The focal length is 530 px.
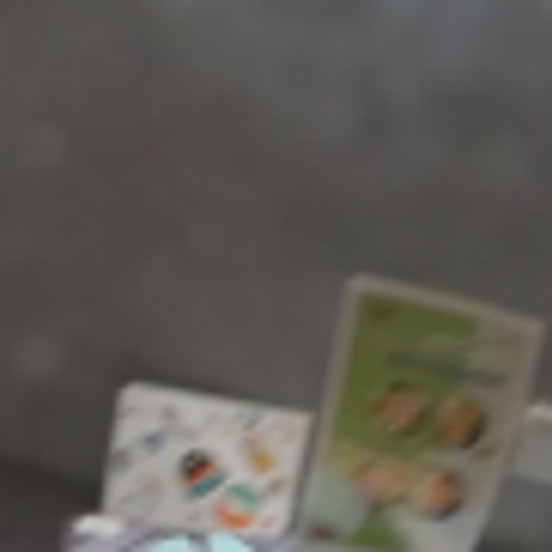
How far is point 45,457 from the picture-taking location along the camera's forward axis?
59.5 cm

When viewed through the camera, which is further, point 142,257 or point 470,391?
point 142,257

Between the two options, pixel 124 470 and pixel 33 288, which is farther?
pixel 33 288

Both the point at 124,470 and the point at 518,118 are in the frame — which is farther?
the point at 518,118

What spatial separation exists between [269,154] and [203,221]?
10.6 centimetres

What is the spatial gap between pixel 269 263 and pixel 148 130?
20.6 centimetres

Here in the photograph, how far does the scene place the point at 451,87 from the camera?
0.582 m

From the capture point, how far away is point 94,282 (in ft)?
1.938

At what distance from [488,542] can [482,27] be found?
25.94 inches

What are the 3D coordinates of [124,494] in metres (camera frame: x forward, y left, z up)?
(0.524, 0.163, -0.234)

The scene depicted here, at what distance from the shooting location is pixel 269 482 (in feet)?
1.861

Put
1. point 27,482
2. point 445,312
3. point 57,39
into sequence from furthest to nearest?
point 57,39 → point 27,482 → point 445,312

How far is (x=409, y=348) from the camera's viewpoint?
0.516 metres

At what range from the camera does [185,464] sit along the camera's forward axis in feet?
1.794

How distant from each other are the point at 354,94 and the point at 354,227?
0.156 m

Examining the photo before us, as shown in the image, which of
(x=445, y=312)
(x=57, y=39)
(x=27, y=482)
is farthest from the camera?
(x=57, y=39)

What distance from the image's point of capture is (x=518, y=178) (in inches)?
23.08

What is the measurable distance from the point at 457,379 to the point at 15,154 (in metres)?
0.564

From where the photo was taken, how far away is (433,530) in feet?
1.717

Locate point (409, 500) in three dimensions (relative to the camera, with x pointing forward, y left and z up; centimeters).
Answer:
(52.3, -15.1, -23.1)

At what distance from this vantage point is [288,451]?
57.8cm

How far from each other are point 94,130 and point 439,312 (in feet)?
1.405

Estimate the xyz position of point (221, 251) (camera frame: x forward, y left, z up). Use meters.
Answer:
(0.590, 0.059, 0.028)
